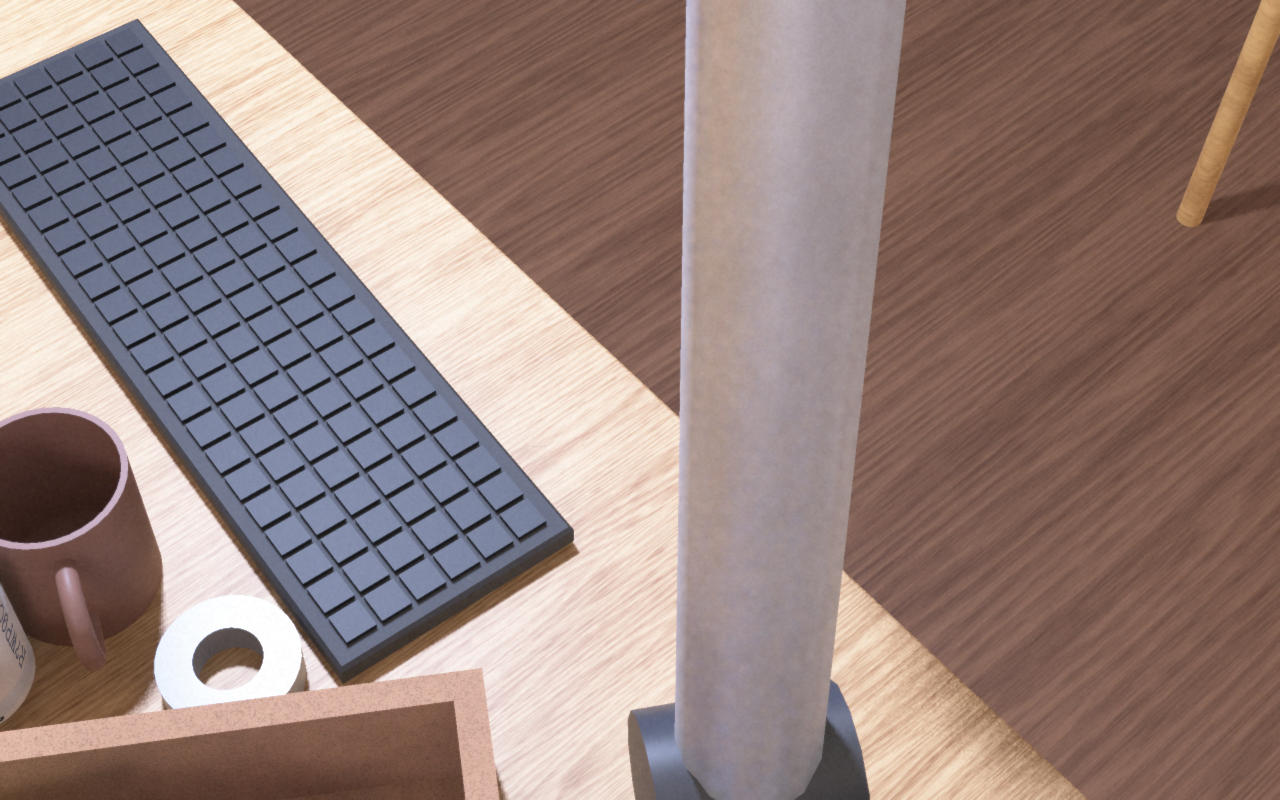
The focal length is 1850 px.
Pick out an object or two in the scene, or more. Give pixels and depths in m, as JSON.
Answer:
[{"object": "keyboard", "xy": [261, 354], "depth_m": 0.935}]

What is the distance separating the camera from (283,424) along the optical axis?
91.0 cm

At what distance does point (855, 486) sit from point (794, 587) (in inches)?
49.60

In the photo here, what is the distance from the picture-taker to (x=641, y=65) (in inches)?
85.53

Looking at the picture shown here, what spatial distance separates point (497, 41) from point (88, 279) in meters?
1.286

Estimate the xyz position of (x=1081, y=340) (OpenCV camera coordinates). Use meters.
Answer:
(0.465, -0.063, 1.951)

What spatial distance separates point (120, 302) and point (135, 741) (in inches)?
11.23

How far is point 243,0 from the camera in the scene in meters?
2.216

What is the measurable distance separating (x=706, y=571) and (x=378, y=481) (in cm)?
33.6

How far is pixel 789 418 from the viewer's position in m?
0.532

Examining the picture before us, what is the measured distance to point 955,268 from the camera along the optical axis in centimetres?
200.4

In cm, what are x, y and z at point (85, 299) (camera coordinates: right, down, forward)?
(-28.6, -5.2, 95.6)

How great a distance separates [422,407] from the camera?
91.9cm

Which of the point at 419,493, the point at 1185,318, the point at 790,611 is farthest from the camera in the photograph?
the point at 1185,318

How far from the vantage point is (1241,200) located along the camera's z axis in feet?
6.812

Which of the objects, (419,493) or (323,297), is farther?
(323,297)

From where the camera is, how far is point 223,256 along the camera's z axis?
3.189 ft

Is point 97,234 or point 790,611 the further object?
point 97,234
